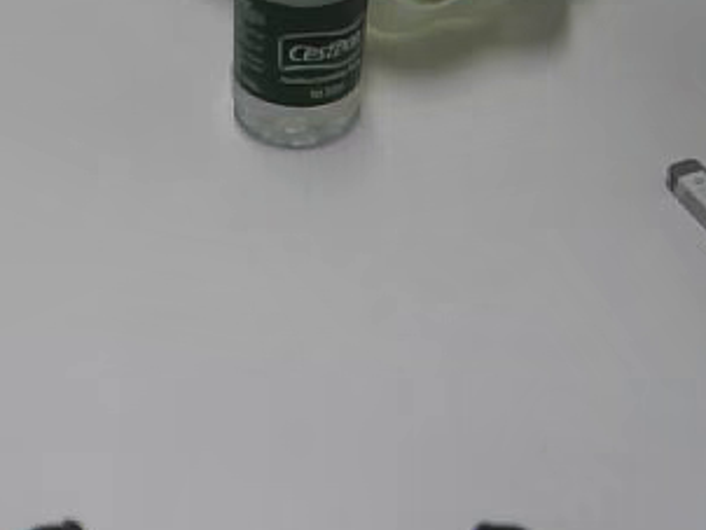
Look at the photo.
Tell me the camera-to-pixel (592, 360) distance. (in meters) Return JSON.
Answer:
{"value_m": 0.451}
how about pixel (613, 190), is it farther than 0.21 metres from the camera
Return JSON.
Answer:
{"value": true}
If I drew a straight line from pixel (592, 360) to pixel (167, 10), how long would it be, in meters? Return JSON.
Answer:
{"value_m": 0.284}
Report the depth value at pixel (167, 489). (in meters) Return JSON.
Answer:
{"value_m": 0.392}
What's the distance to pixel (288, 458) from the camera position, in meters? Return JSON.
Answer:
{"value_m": 0.406}
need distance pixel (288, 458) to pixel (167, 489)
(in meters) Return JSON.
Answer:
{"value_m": 0.045}
